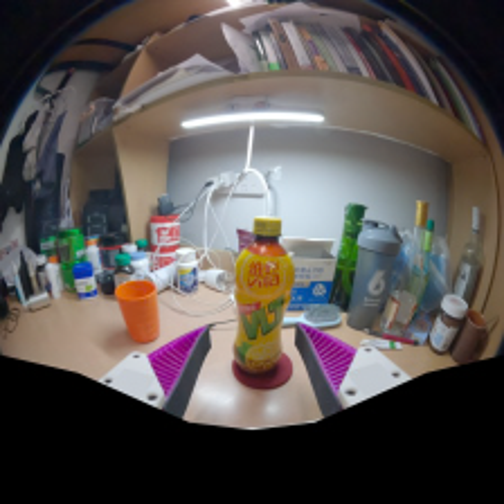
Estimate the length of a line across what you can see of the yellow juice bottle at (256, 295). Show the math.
Actual size ~ 5.3 cm
Endpoints: (235, 295), (289, 295)
Size in the image = 289 - 235 = 54 px
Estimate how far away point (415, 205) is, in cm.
48.8
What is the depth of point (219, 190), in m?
0.690
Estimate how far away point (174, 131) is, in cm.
48.4
